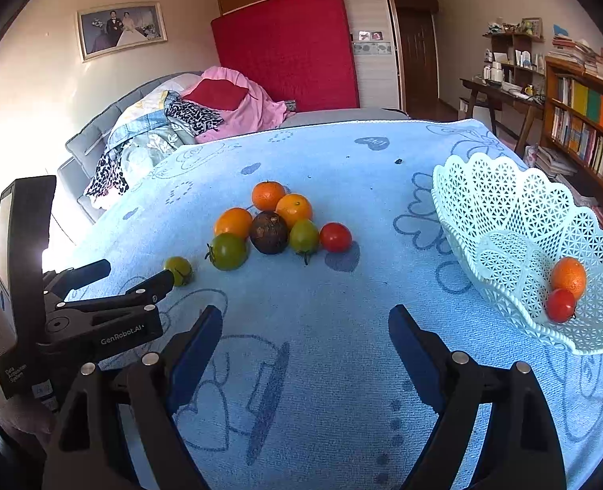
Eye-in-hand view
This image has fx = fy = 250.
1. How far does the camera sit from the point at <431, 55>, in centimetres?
335.5
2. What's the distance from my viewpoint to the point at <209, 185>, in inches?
14.3
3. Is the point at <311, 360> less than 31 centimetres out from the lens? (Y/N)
Y
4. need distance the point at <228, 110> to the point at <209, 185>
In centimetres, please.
142.0
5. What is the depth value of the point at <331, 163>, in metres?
0.346
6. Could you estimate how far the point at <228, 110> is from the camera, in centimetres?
145.6
